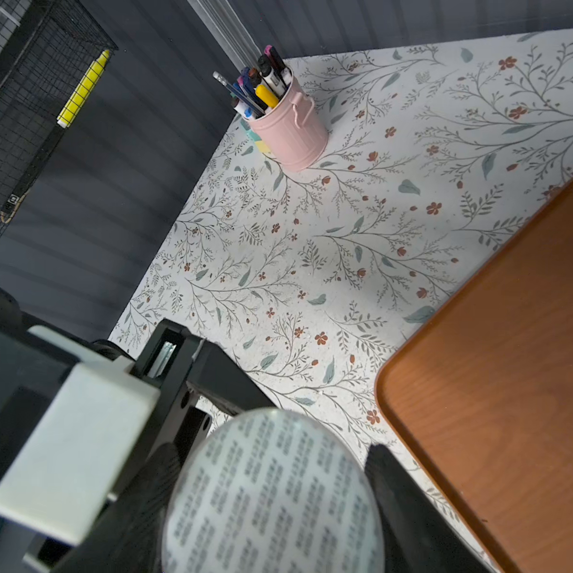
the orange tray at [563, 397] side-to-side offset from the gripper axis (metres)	right by 0.232
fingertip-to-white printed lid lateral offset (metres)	left by 0.001
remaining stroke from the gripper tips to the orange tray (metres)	0.133
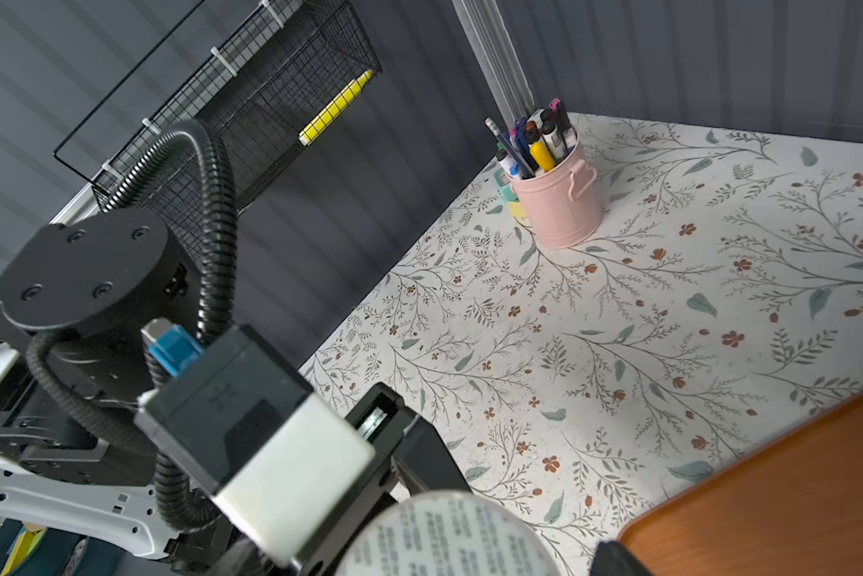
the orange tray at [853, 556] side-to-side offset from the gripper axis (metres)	right by 0.275
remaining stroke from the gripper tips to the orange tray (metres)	0.120
